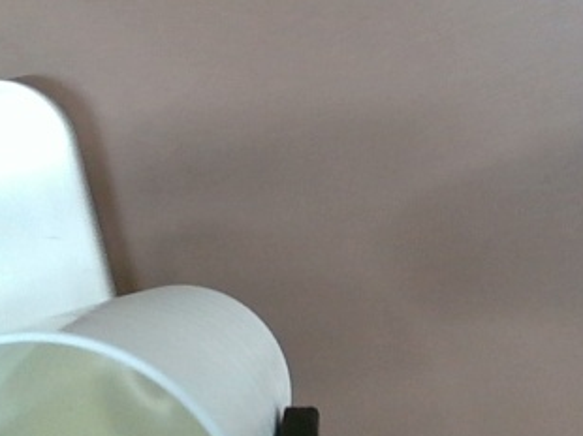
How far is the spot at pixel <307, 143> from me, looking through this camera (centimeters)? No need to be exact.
31 centimeters.
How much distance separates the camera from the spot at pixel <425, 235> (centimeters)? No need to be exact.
31 centimeters.
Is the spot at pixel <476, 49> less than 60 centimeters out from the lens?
Yes.
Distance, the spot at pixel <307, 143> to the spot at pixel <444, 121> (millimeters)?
59 millimeters.
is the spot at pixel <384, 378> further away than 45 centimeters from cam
No.
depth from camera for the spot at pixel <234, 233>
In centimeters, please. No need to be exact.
33 centimeters.
